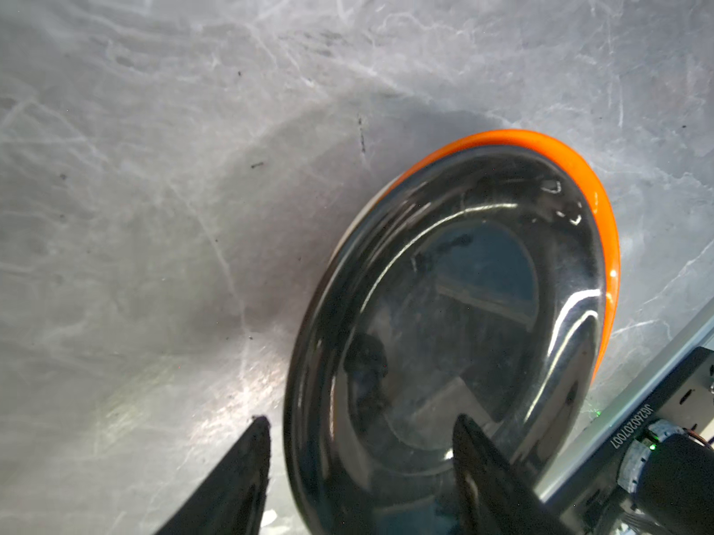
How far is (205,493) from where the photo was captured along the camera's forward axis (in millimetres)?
66

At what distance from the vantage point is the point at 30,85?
0.092 m

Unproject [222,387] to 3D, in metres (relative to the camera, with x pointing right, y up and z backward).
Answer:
(-0.056, -0.047, -0.128)

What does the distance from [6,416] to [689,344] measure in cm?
41.6

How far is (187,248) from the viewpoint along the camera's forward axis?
4.48 inches

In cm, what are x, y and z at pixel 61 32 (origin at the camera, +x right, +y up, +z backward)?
(-9.1, 6.7, -9.2)

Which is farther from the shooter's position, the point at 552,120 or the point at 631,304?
the point at 631,304

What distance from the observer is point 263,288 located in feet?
0.412

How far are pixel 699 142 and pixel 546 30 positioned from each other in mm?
153

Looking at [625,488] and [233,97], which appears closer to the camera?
[233,97]

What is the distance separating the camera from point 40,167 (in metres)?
0.097

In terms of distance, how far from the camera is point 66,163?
0.098 meters

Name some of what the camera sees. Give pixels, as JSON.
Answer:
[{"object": "black plate", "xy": [446, 301]}, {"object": "orange plate", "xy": [604, 222]}]

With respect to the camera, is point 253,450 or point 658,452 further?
point 658,452

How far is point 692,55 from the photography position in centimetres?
18.2

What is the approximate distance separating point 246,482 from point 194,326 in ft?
0.214

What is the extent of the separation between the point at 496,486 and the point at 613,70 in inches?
8.30

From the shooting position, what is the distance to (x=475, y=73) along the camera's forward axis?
13.8cm
